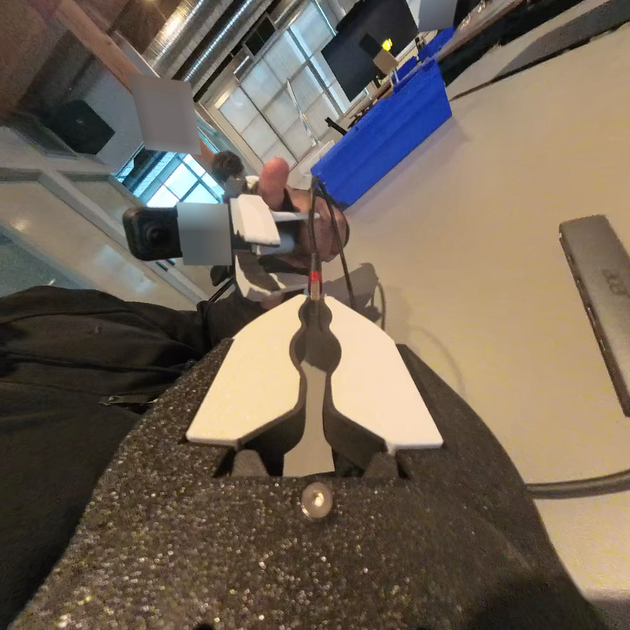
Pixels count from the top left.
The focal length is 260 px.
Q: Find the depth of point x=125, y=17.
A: 3341 mm.
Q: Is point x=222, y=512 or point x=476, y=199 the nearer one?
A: Point x=222, y=512.
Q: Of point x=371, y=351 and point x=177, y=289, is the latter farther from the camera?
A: Yes.
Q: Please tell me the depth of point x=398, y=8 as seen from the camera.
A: 4611 mm.
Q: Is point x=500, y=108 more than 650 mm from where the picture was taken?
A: No.
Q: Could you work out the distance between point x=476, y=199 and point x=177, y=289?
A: 3514 mm.
